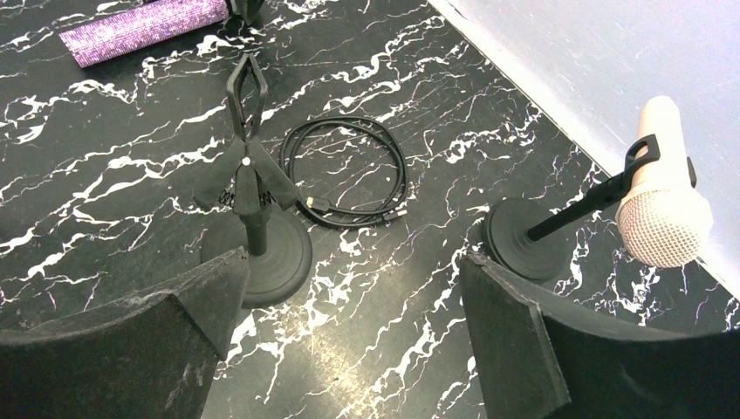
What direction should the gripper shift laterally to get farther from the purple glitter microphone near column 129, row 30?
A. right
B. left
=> A.
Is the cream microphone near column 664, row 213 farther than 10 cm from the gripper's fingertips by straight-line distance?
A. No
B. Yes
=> B.
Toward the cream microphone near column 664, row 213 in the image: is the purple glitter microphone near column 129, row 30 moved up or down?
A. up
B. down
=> B.
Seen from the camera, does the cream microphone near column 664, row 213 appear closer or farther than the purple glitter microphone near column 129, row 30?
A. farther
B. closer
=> B.
